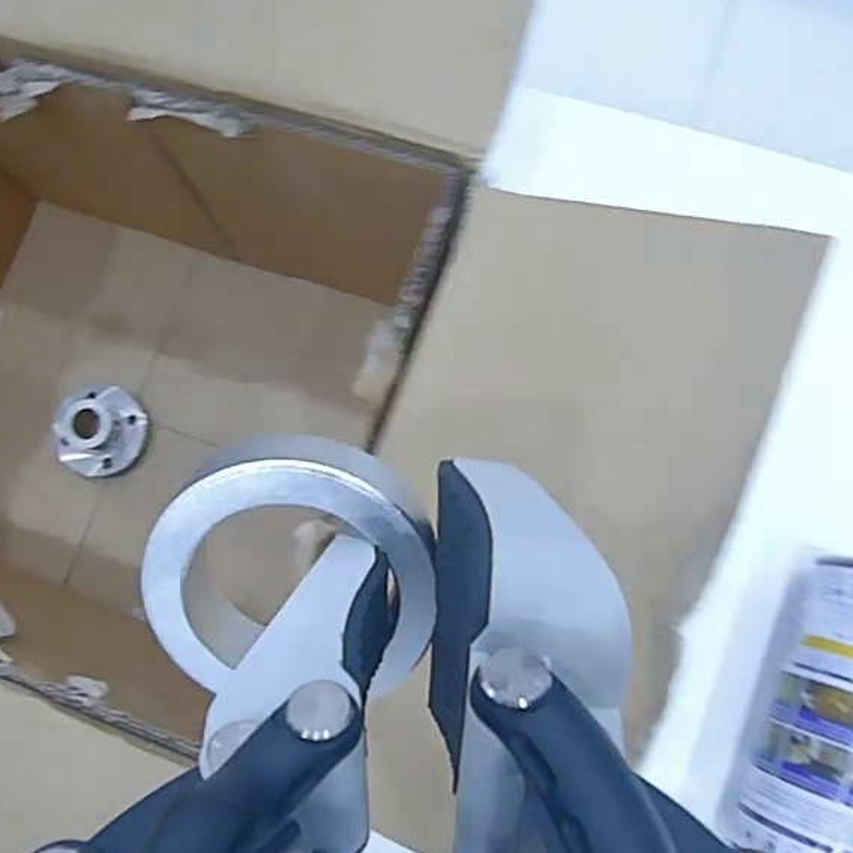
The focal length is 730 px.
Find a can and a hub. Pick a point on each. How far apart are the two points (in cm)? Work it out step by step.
Can: at (841, 722), depth ≈ 33.3 cm
Hub: at (97, 432), depth ≈ 42.1 cm
Gap across the image ≈ 41.0 cm
Depth gap = 42.1 − 33.3 = 8.8 cm
Straight-line distance = √(gap across the image² + depth gap²) = √(41.0² + 8.8²) = 41.9 cm
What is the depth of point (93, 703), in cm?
26.3
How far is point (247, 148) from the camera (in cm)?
29.9
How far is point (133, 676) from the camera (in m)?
0.31
